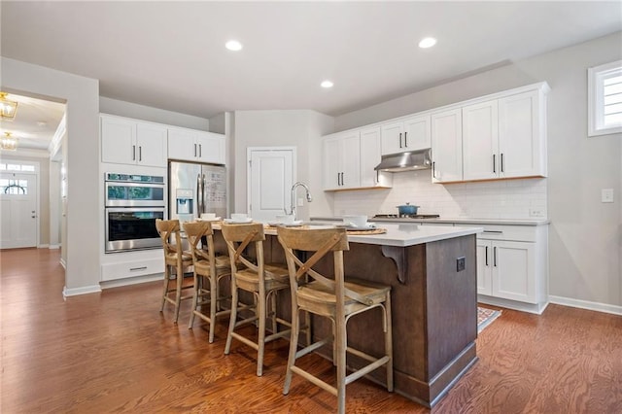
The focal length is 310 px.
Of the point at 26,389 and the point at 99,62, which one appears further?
the point at 99,62

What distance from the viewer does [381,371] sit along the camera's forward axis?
1.84m

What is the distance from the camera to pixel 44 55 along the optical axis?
346 centimetres

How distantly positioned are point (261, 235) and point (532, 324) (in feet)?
8.48

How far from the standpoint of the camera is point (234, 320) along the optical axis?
89.9 inches

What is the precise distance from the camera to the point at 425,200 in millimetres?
4465

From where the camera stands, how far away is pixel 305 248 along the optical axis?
160cm

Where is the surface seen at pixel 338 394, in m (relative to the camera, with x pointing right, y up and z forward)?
(0.14, -0.92, 1.52)

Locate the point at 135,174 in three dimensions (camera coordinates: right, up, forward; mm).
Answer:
(-2557, 475, 4531)

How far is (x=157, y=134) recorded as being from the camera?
4.76 meters

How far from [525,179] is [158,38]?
4.21 m

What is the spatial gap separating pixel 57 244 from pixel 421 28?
10.5 m

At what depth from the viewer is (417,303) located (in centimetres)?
170

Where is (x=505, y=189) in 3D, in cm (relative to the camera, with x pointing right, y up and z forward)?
(232, 20, 371)

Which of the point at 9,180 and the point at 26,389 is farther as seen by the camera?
the point at 9,180

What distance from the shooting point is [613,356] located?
2180mm

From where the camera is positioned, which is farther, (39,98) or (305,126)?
(305,126)

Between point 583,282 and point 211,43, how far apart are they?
457 centimetres

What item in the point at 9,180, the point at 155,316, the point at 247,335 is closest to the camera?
the point at 247,335

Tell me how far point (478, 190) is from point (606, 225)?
4.08 ft

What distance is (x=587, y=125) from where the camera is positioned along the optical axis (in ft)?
10.5

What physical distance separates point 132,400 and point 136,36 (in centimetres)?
314

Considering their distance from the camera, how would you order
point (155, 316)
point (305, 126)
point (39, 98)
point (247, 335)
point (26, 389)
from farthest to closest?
point (305, 126) → point (39, 98) → point (155, 316) → point (247, 335) → point (26, 389)
